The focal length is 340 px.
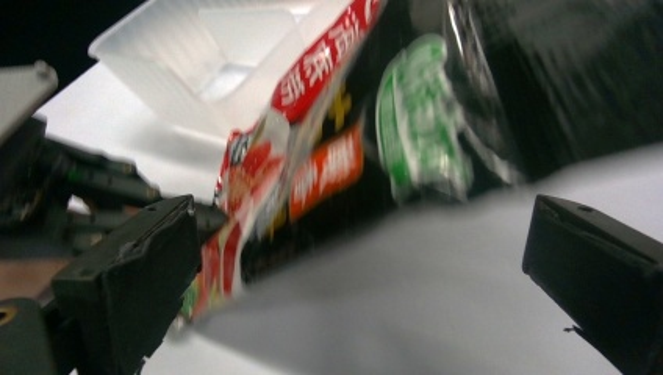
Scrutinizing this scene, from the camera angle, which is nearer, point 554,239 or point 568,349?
point 554,239

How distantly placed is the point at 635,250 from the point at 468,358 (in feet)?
0.350

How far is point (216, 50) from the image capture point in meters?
0.381

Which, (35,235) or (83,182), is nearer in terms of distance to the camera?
(35,235)

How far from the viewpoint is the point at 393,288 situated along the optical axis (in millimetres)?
178

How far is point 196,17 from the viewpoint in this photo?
0.355 m

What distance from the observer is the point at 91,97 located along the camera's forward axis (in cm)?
45.1

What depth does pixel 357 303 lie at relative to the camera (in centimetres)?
17.8

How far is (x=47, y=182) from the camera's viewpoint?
0.595 feet

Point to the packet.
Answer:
[329,147]

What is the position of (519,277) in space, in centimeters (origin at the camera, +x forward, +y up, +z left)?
(16.3, -4.3, -9.1)

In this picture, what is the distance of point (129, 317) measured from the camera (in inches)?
2.44

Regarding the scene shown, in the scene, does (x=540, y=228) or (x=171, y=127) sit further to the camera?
(x=171, y=127)

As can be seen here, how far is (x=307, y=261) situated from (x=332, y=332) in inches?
1.75

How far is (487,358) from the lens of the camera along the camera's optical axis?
147mm

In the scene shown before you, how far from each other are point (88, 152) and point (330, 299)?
0.167 m

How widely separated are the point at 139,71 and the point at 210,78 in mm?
127

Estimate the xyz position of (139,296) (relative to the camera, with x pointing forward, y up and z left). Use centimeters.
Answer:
(6.5, -2.1, 3.7)
